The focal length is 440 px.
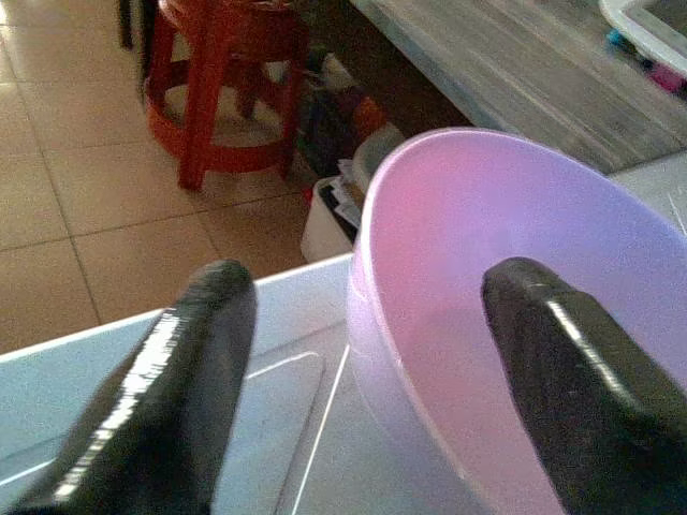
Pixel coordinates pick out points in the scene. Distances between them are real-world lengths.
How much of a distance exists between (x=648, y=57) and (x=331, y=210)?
54.4cm

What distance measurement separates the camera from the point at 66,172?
3.177 feet

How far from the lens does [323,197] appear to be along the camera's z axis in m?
0.89

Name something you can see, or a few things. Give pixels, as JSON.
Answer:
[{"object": "bowl", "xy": [451, 290]}]

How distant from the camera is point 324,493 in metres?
0.12

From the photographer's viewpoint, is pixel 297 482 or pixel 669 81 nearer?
pixel 297 482

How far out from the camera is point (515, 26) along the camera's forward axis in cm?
43.9

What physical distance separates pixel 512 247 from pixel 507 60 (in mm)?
260

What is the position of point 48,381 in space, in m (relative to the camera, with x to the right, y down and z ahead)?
(-0.076, 0.033, 0.113)

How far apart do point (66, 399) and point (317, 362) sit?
7.0 cm

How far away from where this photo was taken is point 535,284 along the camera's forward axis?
0.08 m

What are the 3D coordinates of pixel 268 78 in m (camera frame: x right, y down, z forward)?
(-0.180, -0.426, 1.067)

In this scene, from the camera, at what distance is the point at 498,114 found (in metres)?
0.30

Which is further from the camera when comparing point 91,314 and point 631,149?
point 91,314

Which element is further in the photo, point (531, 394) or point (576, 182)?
point (576, 182)

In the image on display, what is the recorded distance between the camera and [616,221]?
177 millimetres

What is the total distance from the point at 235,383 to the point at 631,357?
2.58 inches

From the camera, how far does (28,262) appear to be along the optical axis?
33.13 inches
